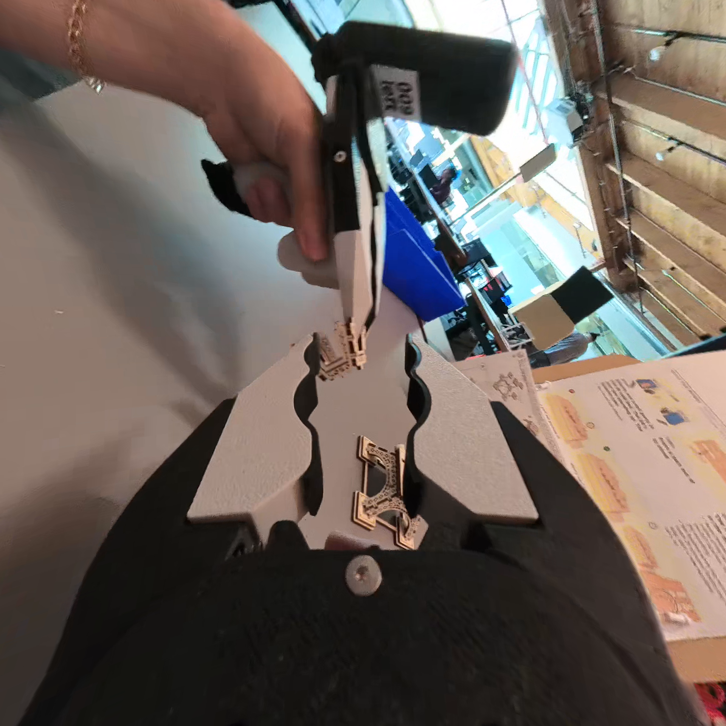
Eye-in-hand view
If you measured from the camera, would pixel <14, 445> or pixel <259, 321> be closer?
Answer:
pixel <14, 445>
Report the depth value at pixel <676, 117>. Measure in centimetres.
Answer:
338.0 cm
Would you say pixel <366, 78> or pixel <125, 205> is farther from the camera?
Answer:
pixel <125, 205>
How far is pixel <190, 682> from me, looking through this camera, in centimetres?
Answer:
3.9 cm
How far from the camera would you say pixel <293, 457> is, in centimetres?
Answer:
7.4 cm
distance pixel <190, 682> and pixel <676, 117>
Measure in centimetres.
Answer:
557.4 cm
